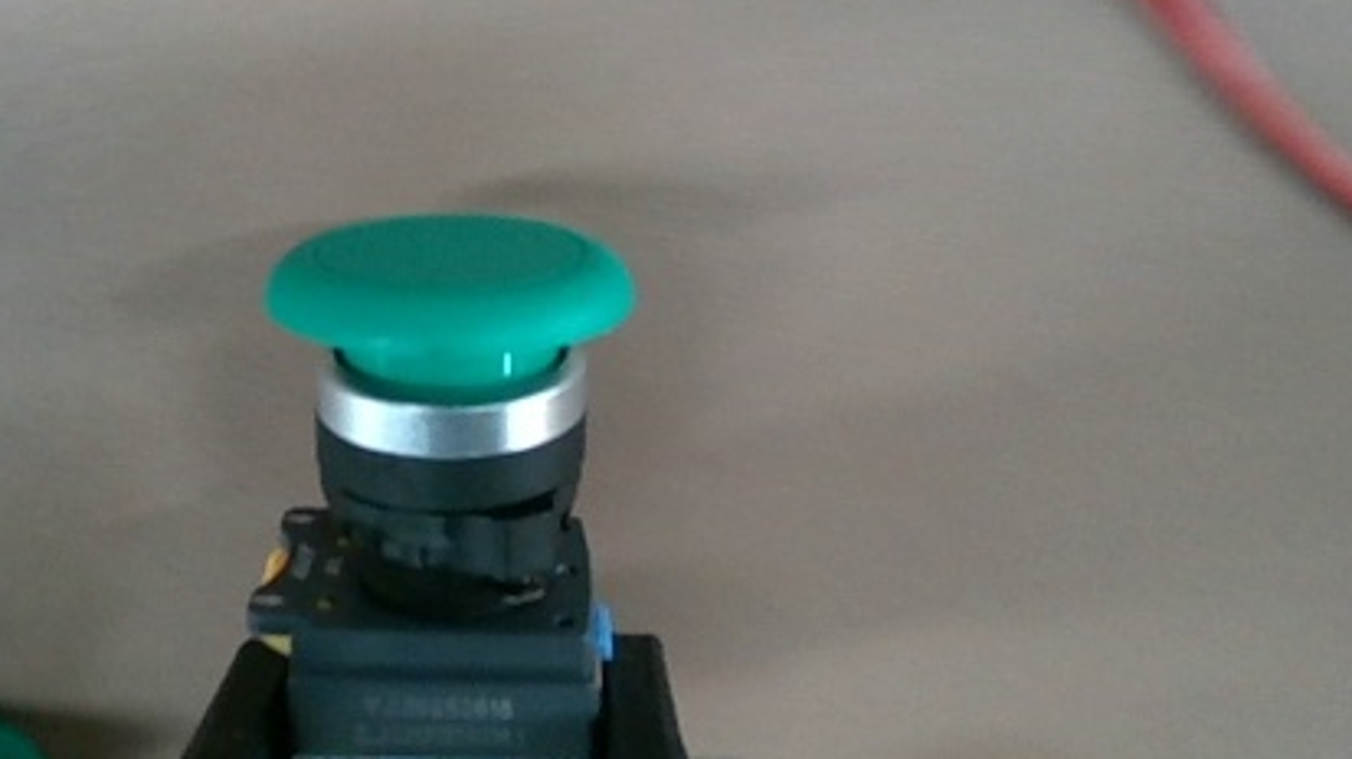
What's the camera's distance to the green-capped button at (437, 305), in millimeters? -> 126 millimeters
